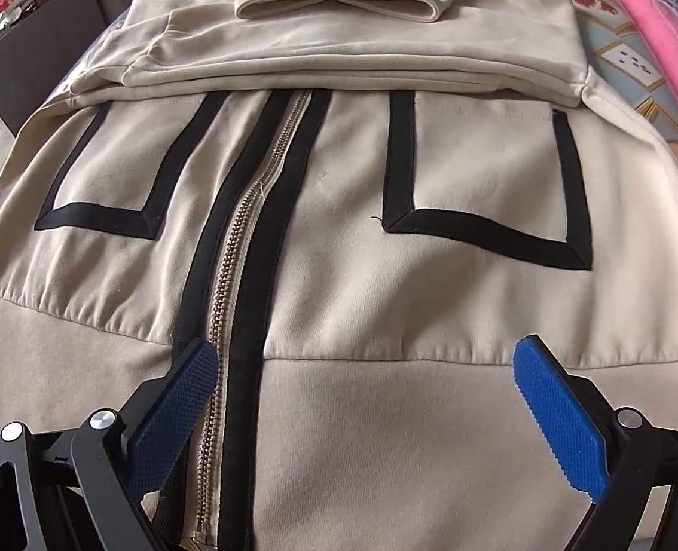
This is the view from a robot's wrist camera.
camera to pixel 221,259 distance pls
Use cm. 16.2 cm
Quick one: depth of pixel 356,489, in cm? 12.2 cm
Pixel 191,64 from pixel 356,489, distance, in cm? 27.8 cm
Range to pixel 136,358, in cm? 14.6 cm
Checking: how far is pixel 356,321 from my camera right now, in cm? 14.8 cm
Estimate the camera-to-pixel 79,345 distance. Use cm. 15.1 cm
